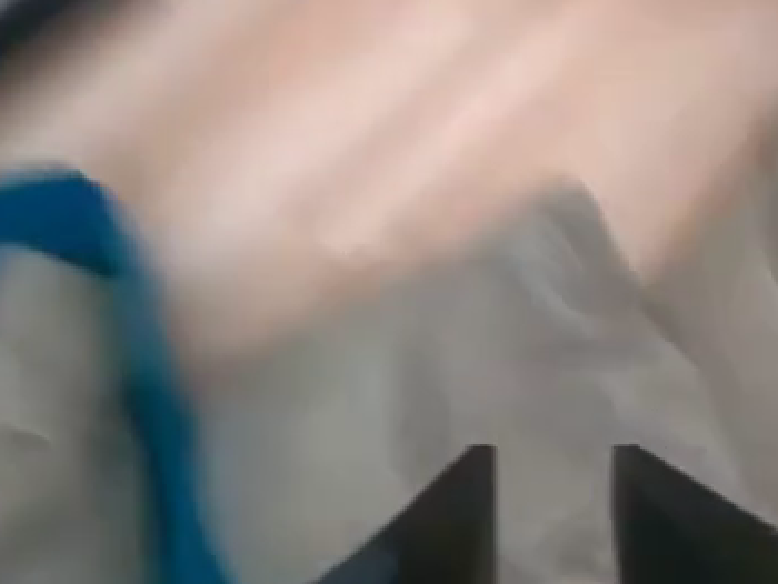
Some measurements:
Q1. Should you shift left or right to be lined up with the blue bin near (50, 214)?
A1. Left, judging by the image.

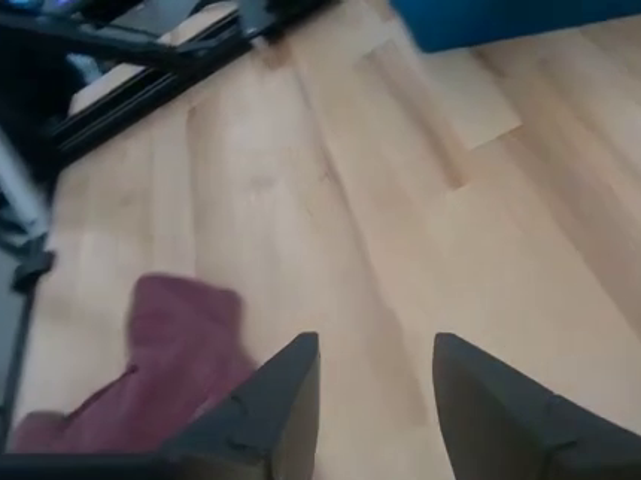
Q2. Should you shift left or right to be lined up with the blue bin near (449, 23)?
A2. Right, judging by the image.

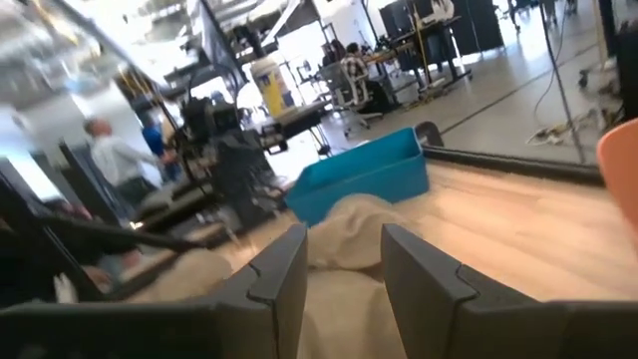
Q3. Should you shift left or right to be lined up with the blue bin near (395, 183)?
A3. Right, judging by the image.

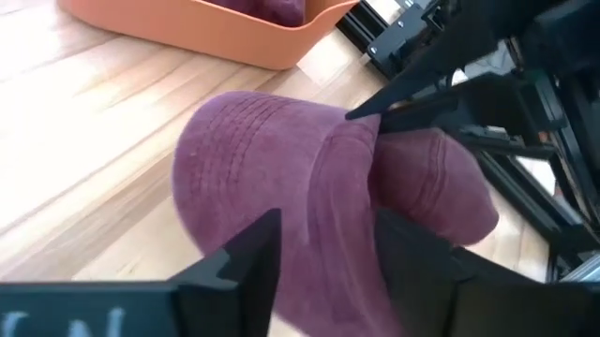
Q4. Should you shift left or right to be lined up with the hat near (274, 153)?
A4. Left, judging by the image.

